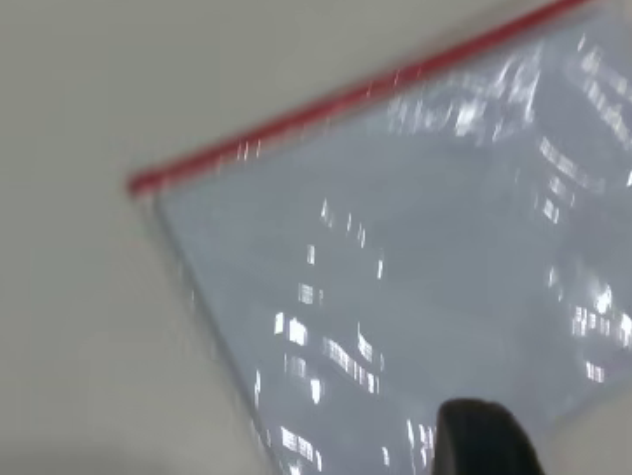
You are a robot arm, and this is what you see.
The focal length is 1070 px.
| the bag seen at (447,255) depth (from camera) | 566 mm. |
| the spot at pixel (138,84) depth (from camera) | 547 mm. |
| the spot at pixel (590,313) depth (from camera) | 578 mm. |
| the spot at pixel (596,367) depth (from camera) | 573 mm. |
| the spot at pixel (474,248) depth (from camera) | 570 mm. |
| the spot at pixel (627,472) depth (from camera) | 568 mm. |
